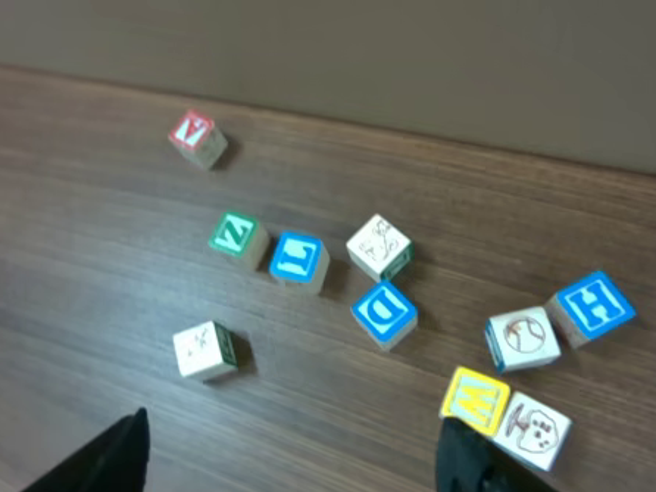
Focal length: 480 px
Q: If a robot sorting these two by position mixed up its rule and ordered them right-to-left instead of left-to-right, which comes first, the yellow cube @ (478, 395) or the red-bordered cube @ (200, 142)?
A: the yellow cube
Q: An instruction says 'move ___ from the red-bordered cube @ (200, 142) to reach the yellow cube @ (478, 395)' in the camera's view. Which word would make it wrong, left or right?
A: left
